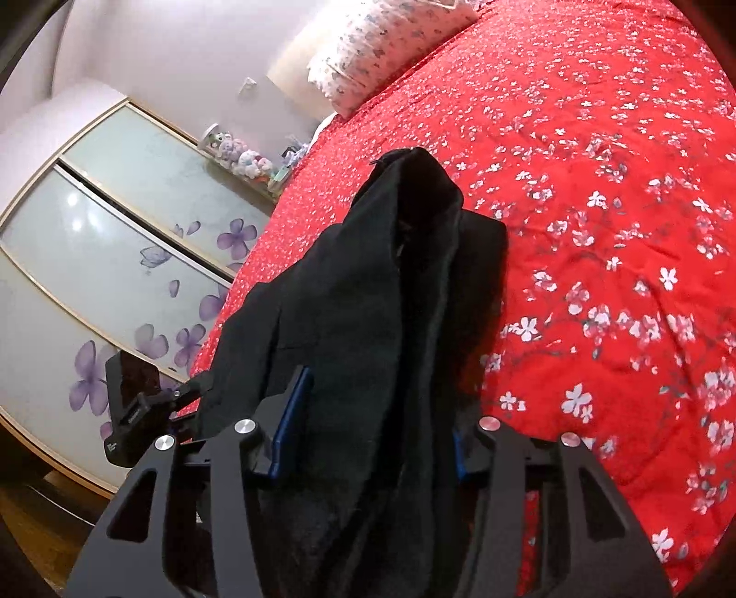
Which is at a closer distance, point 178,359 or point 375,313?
point 375,313

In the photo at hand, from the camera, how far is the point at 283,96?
1.549 m

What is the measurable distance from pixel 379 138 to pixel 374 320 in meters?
0.481

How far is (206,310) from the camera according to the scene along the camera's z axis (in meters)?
1.730

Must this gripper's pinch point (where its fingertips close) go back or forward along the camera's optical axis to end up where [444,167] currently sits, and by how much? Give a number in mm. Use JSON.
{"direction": "forward", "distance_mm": 103}

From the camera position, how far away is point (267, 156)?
1.976 meters

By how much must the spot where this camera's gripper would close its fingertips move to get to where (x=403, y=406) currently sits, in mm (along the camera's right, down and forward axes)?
(10, -1, -41)

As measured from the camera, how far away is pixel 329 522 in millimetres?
70

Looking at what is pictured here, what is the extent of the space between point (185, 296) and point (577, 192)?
6.681 feet

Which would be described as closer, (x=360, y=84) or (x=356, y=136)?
(x=356, y=136)

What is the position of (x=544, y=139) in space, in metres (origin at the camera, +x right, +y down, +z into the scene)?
(0.120, -0.109, 0.144)

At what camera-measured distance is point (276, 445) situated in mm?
67

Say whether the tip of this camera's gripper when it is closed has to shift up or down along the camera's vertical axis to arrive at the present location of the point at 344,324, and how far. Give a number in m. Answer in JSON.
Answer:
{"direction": "up", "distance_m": 0.026}

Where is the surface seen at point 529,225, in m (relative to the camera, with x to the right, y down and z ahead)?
(0.082, -0.038, 0.126)

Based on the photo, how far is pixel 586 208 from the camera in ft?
0.323

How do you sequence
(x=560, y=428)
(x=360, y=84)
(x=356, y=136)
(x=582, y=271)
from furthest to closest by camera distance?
1. (x=360, y=84)
2. (x=356, y=136)
3. (x=582, y=271)
4. (x=560, y=428)

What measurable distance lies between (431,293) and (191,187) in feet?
7.806

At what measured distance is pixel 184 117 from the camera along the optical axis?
1658 mm

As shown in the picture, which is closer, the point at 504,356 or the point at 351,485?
the point at 351,485

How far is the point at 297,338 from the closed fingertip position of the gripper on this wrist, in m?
0.041

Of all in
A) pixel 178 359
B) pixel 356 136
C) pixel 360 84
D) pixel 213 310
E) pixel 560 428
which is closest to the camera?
pixel 560 428

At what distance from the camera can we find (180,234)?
1.679m

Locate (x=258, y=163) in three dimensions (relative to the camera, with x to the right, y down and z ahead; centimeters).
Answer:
(-85.7, -105.5, 191.4)

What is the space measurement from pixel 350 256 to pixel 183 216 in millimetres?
2186

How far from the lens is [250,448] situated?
0.218ft

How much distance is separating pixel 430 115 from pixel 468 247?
1.040 feet

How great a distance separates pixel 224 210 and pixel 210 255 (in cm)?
42.3
